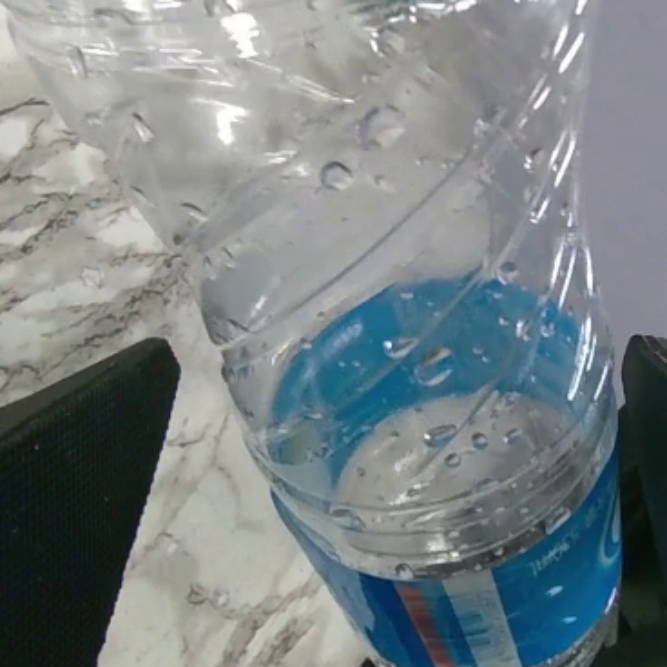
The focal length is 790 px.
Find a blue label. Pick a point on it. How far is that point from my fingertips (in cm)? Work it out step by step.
Where the fingertips would meet: at (396, 352), depth ~ 14.9 cm
Blue label: at (483, 624), depth ~ 12.5 cm
Ahead = object depth - fingertip depth = 12.5 - 14.9 = -2.4 cm
Right of the fingertips ~ 1.5 cm
Down from the fingertips ~ 4.0 cm
Distance = sqrt(ahead**2 + right**2 + down**2) = sqrt((-2.4)**2 + 1.5**2 + 4.0**2) = 4.9 cm
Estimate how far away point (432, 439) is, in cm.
11.1
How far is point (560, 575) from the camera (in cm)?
12.6
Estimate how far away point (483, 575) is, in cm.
11.6
